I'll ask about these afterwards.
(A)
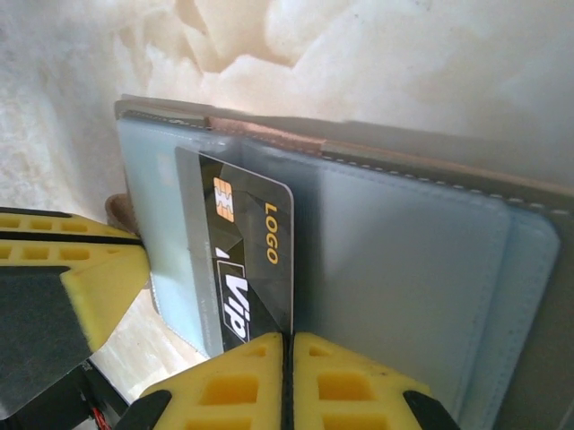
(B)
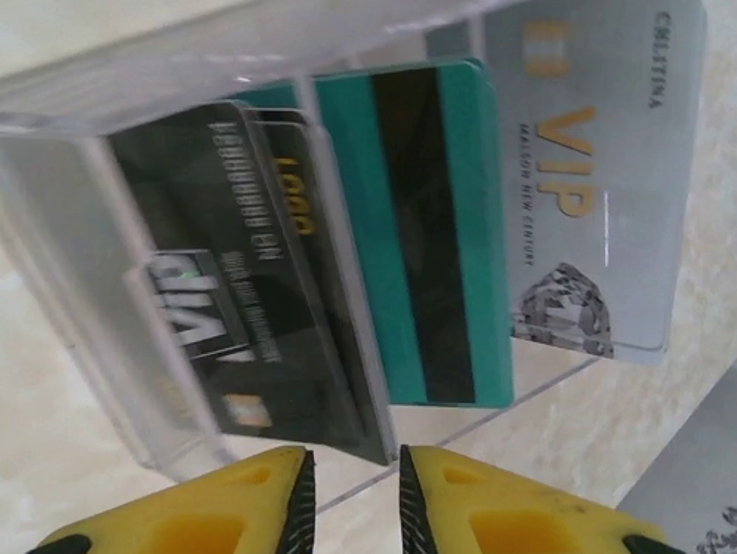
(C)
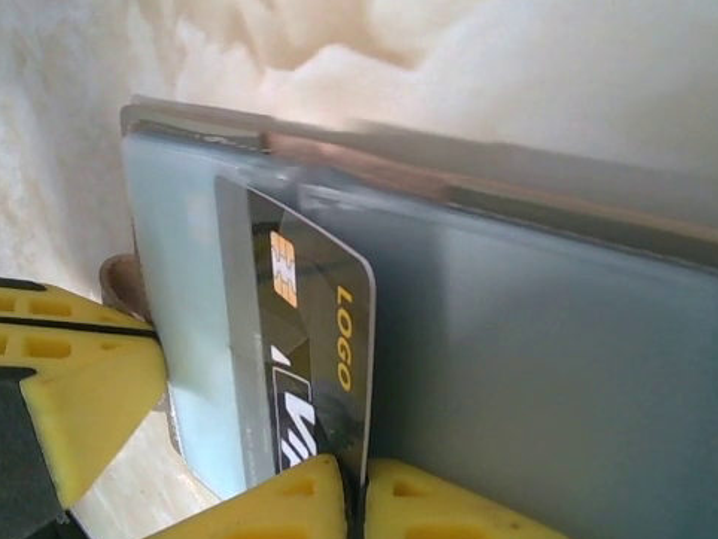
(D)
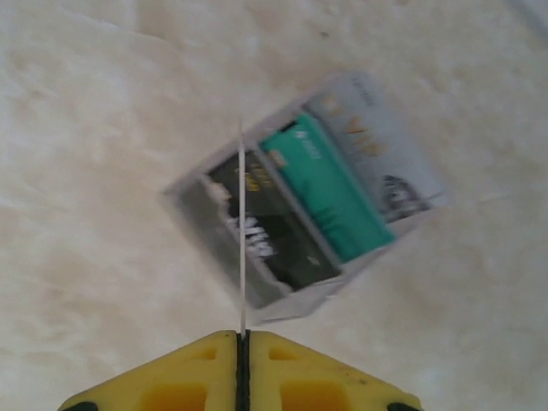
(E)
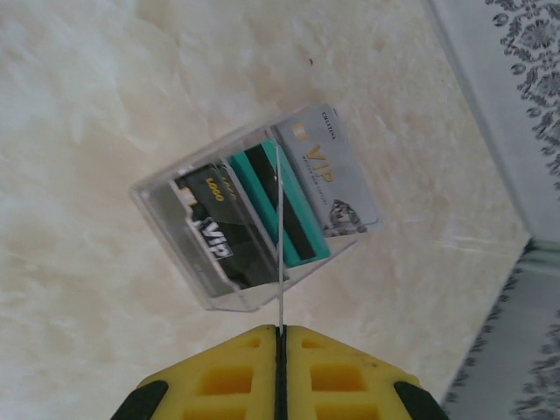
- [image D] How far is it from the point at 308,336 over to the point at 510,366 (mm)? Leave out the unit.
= 182
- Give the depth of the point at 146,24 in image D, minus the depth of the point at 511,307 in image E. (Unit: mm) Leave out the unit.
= -249
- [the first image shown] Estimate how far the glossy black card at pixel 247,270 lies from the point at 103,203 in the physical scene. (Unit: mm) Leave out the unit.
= 126
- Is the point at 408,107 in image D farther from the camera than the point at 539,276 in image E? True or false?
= False.
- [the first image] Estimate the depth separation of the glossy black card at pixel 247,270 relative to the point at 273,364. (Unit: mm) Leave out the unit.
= 25
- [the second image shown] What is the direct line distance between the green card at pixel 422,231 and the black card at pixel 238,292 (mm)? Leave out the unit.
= 40
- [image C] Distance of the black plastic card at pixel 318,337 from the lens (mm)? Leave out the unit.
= 94
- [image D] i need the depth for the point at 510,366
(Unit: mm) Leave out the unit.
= 368
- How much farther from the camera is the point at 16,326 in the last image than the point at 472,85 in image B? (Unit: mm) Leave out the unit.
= 97
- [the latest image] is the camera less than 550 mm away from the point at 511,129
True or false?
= True.
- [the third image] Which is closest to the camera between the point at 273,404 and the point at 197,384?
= point at 273,404
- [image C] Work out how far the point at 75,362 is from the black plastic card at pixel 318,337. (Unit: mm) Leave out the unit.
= 66
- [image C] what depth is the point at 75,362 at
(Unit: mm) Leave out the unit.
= 128
